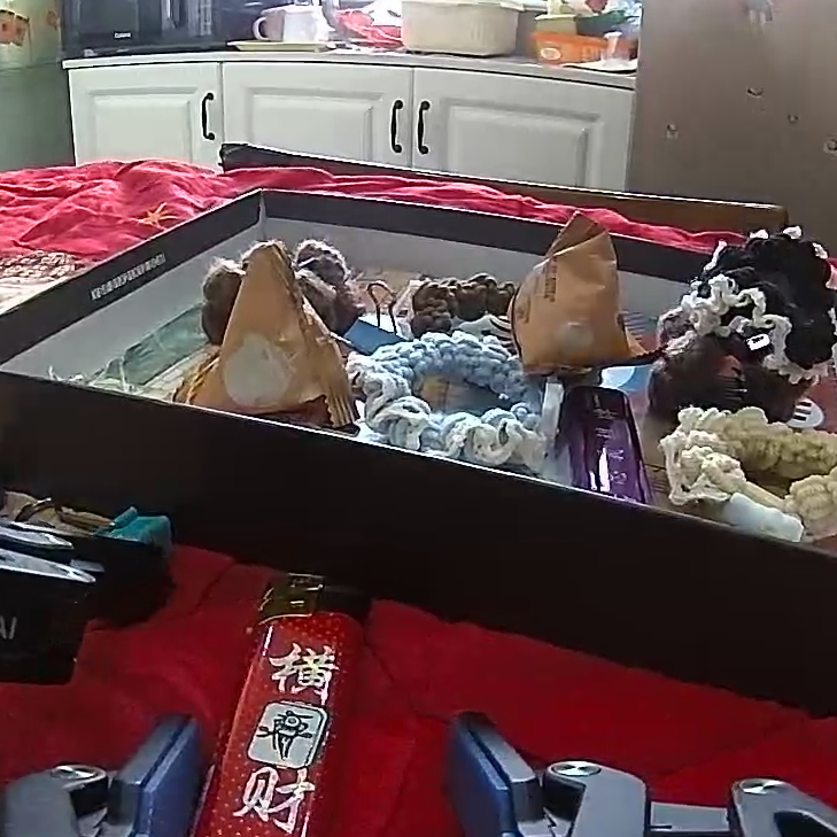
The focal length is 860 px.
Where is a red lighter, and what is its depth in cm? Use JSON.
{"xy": [258, 826], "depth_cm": 14.2}
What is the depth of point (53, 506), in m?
0.24
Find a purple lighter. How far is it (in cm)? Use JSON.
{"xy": [596, 416], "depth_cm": 24.7}
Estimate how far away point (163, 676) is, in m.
0.19
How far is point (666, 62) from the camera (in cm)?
106.3
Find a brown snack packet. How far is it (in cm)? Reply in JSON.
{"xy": [564, 318], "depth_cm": 24.7}
